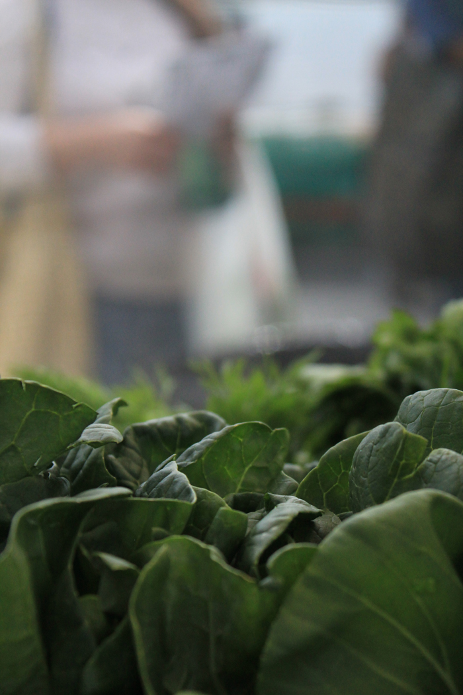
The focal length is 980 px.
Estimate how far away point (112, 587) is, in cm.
46.6
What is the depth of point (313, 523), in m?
0.502
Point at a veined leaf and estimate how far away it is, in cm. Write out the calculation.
Location: (237, 459)
Edges: (181, 471), (286, 447)
Span in pixels = sqrt((286 - 181)**2 + (471 - 447)**2) = 108 px
Actual span ~ 6.0 cm
Distance = focal length * actual span / span in pixels = 980 * 6.0 / 108 = 54.4 cm
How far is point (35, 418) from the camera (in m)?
0.508
